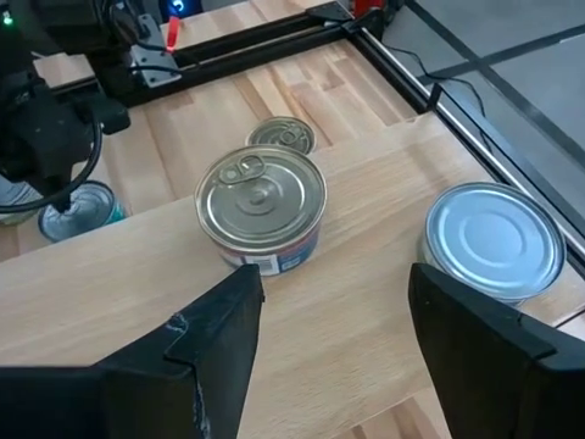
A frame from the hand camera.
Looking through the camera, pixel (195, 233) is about 11.6 inches away.
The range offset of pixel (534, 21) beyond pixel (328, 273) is 72.4 inches.
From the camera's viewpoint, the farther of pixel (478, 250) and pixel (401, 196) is pixel (401, 196).
